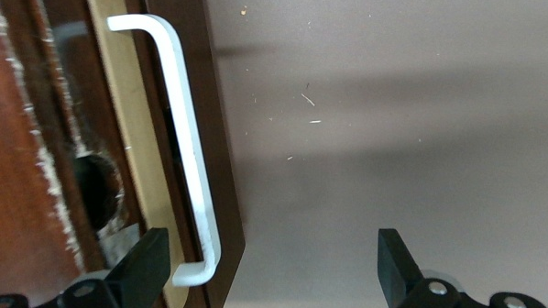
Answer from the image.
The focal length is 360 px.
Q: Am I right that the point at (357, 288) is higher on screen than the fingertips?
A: no
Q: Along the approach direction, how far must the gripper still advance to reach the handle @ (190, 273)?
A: 36 millimeters
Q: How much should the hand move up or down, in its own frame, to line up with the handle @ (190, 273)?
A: down by 40 millimeters
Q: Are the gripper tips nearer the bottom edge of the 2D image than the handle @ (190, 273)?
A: no
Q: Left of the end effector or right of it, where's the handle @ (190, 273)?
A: left
